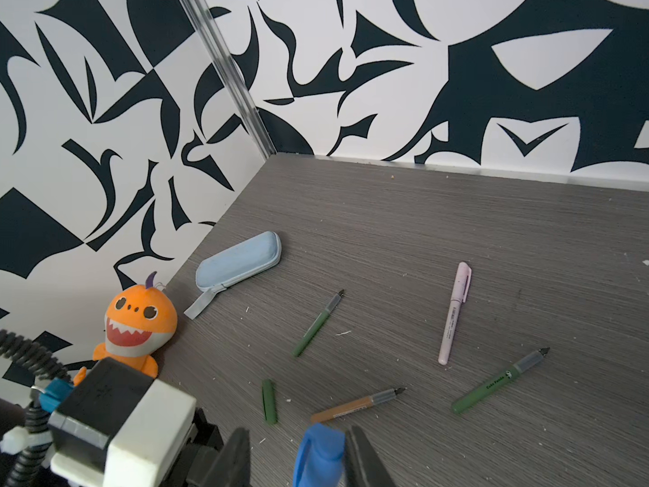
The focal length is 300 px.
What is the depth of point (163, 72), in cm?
62.0
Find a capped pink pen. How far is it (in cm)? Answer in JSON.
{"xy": [453, 314], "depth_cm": 38.8}
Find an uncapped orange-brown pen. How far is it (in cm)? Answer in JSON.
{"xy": [359, 404], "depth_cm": 37.5}
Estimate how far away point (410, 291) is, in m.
0.441
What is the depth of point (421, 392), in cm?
36.2
